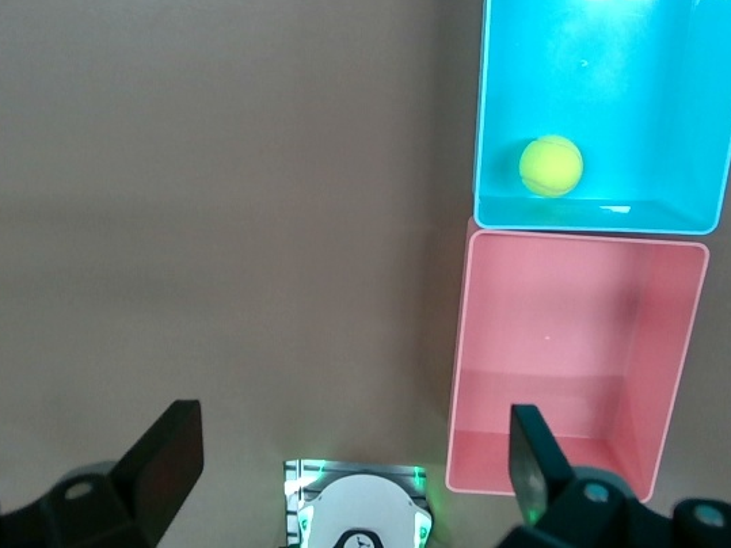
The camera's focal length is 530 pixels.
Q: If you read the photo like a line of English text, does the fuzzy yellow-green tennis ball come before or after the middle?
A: after
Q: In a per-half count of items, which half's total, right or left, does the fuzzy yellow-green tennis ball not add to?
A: left
